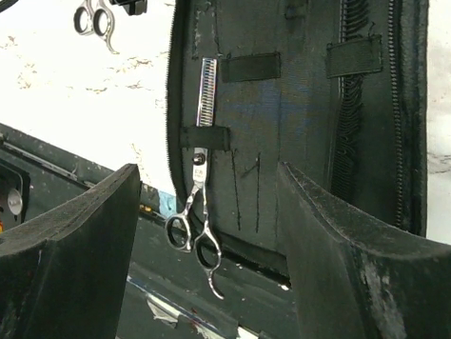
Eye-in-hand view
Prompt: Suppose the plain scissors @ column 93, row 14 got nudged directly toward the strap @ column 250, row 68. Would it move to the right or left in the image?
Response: right

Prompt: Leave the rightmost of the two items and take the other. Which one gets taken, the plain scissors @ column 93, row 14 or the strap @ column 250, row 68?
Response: the plain scissors

